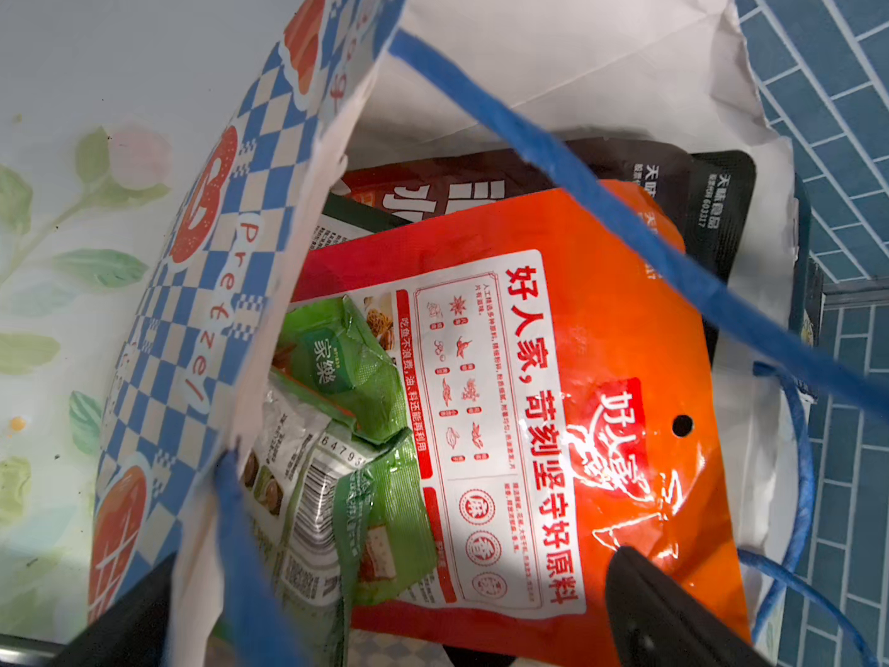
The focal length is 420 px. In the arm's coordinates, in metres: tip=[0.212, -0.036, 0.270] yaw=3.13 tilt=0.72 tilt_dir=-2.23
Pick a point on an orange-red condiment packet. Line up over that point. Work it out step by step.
Orange-red condiment packet: at (562, 370)
Where the gripper would land: (245, 409)
Gap right in the picture ≈ 0.077 m
Gap up in the picture ≈ 0.035 m
Picture right, in the arm's axes = (cos(yaw), sin(yaw)) = (cos(3.13), sin(3.13)) = (-1.000, 0.012)
Picture up, in the arm's axes = (-sin(yaw), cos(yaw)) = (-0.012, -1.000)
Move = gap right × picture right + gap up × picture up = 0.077 × (-1.000, 0.012) + 0.035 × (-0.012, -1.000) = (-0.077, -0.034) m
Target = tip + move = (0.212, -0.036) + (-0.077, -0.034) = (0.135, -0.070) m
Length of the move = √((-0.077)² + (-0.034)²) = 0.084 m
Lined up already (within 0.02 m)? 0.084 ≥ 0.02, so no
